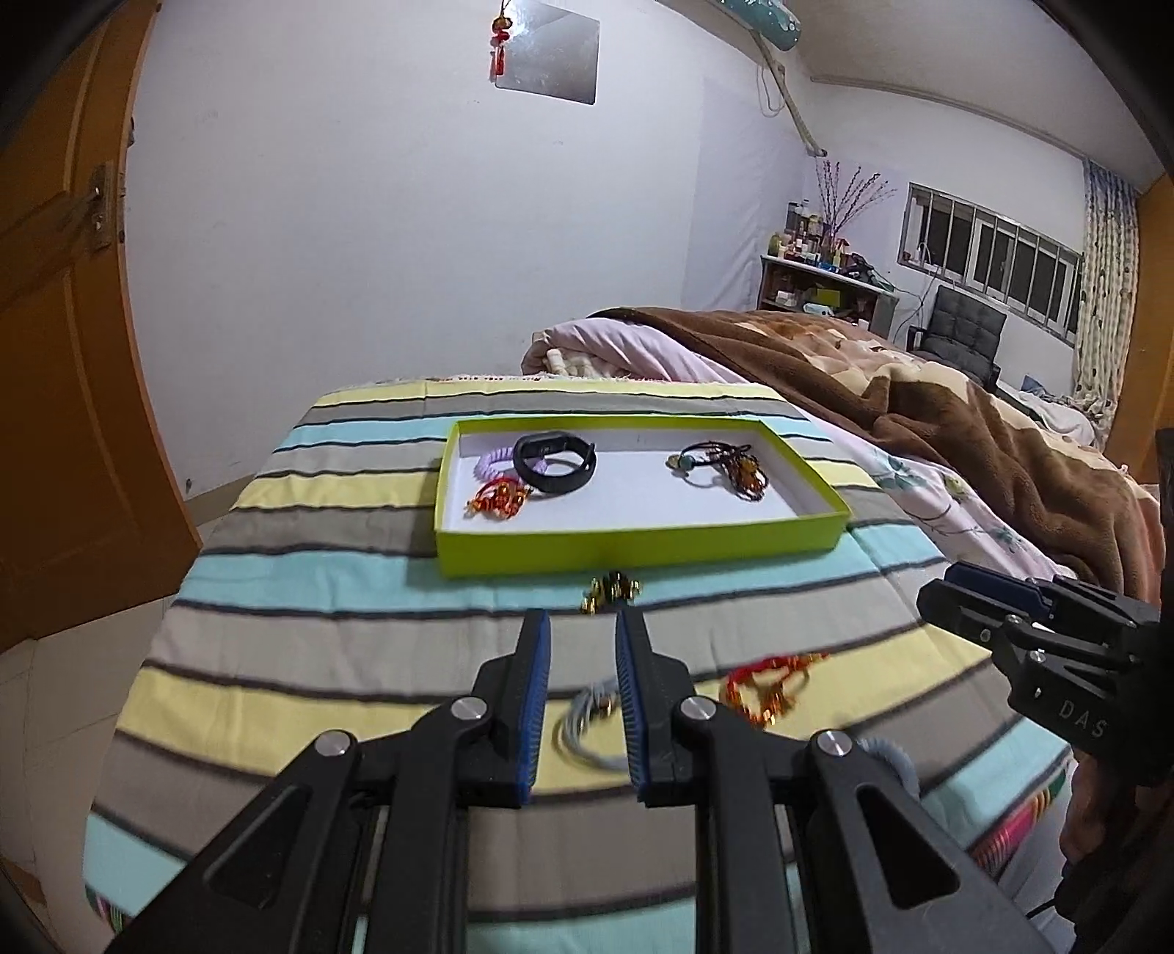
required jaw opening for the black wristband = 6cm
closest to lens, the bedspread seen at <315, 614> or the brown blanket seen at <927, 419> = the bedspread
farther target (the black wristband, the shallow lime-green cardboard tray) = the black wristband
